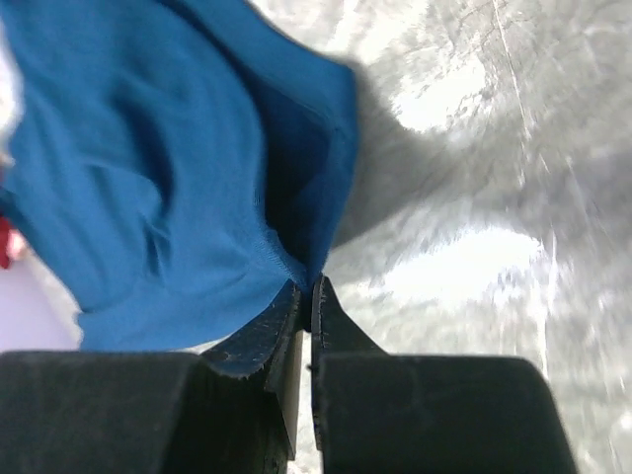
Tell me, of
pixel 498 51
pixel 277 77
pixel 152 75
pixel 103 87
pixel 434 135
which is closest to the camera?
pixel 498 51

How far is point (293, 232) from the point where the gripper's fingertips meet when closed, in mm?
64

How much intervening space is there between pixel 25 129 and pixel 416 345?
17.09 inches

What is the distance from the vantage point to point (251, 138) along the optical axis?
0.215 m

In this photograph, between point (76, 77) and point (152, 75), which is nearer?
point (152, 75)

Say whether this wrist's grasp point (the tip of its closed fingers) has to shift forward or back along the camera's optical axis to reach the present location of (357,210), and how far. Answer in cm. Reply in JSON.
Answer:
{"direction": "forward", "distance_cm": 4.7}

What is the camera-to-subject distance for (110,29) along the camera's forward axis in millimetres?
252

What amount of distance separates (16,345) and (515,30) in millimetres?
962

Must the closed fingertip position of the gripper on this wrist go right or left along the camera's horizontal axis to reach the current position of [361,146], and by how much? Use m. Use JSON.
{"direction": "right", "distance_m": 0.023}

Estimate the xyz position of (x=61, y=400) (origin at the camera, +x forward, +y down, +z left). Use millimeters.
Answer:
(31, 13, 21)

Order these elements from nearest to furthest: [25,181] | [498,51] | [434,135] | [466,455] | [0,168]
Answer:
[466,455] < [498,51] < [434,135] < [25,181] < [0,168]

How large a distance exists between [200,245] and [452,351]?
0.190 meters

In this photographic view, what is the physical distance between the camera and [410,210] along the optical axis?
0.178 m

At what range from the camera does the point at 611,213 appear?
13.0cm

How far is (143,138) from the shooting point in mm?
280

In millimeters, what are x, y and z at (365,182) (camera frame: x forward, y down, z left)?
(187, -25, -20)

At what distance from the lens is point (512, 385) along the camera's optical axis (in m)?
0.032

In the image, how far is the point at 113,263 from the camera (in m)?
0.414

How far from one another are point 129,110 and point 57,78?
0.098m

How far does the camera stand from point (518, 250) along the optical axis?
0.505ft

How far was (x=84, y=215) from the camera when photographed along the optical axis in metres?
0.401

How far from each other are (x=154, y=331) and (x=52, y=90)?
243 mm

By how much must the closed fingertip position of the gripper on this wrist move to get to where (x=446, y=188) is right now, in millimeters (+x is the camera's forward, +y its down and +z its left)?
(13, -38, -57)

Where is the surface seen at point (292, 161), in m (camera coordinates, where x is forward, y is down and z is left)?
(0.206, -0.039, 0.016)

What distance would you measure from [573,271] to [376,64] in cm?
11.2

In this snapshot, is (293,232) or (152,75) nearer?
(293,232)

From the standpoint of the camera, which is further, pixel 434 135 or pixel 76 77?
pixel 76 77
